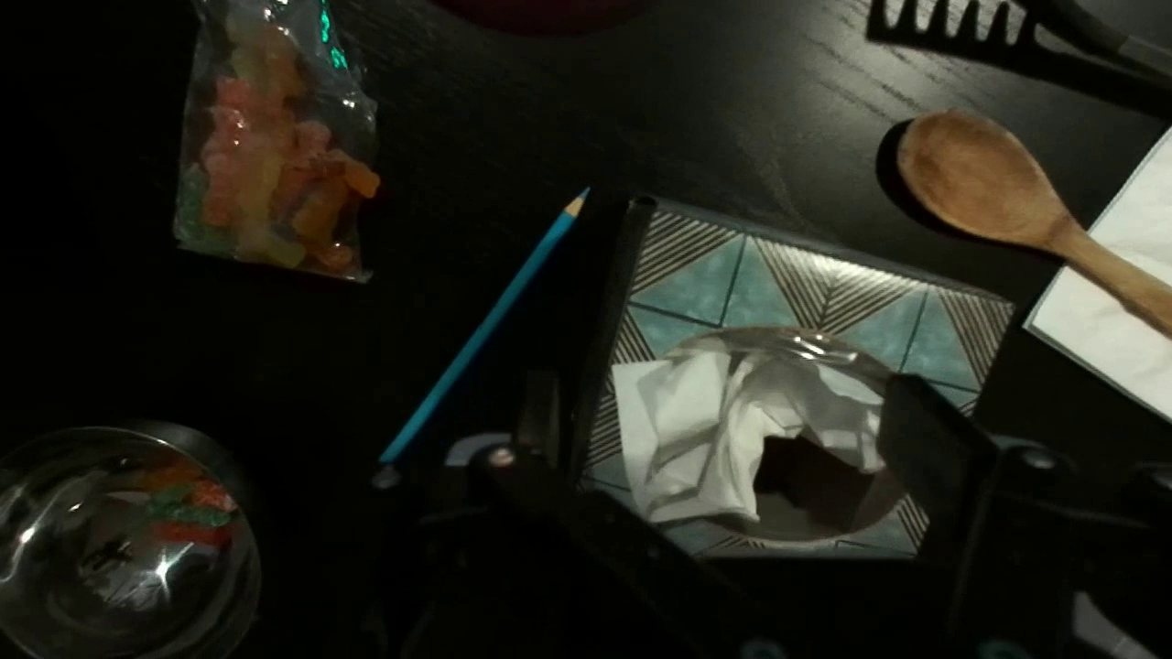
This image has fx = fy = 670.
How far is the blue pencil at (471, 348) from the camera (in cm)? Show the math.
Real span ≈ 16.8 cm
Edge pixels: (386, 463), (588, 190)
Apparent span = √((588 - 386)² + (463 - 190)²) = 340 px
Depth = focal length · real span / apparent span = 670 · 16.8 / 340 = 33.1 cm
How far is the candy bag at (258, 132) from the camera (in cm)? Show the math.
Real span ≈ 8.0 cm
Edge pixels: (184, 126), (376, 143)
Apparent span = √((376 - 184)² + (143 - 126)²) = 193 px
Depth = focal length · real span / apparent span = 670 · 8.0 / 193 = 27.8 cm
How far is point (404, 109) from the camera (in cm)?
30.3
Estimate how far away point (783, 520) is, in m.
0.21
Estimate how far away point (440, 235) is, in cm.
31.5
